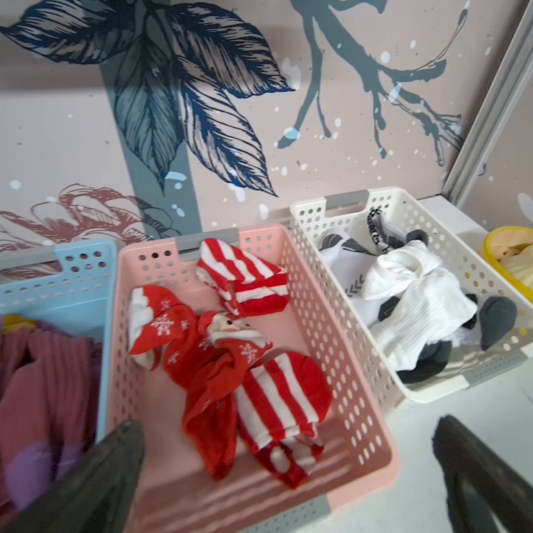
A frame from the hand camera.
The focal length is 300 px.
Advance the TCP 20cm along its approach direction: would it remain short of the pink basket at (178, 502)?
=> no
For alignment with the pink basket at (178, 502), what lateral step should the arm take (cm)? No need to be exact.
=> The lateral move that lines the hand up with the pink basket at (178, 502) is 9cm to the left.
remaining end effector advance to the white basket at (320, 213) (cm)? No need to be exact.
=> Only counting the approach direction, the white basket at (320, 213) is forward of the fingertip plane by 39cm.
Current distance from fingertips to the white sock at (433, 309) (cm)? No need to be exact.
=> From the end effector fingertips to the white sock at (433, 309) it is 26cm.
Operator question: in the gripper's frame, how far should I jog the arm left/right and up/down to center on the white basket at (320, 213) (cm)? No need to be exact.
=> Aligning the claw with the white basket at (320, 213) in the gripper frame takes 6cm to the right and 6cm down.
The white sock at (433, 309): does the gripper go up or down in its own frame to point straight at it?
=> In gripper coordinates, the vertical direction toward the white sock at (433, 309) is down.
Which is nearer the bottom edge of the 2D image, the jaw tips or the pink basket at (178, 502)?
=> The pink basket at (178, 502) is nearer the bottom of the 2D image than the jaw tips.
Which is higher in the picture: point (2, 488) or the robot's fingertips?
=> The robot's fingertips are higher in the picture.
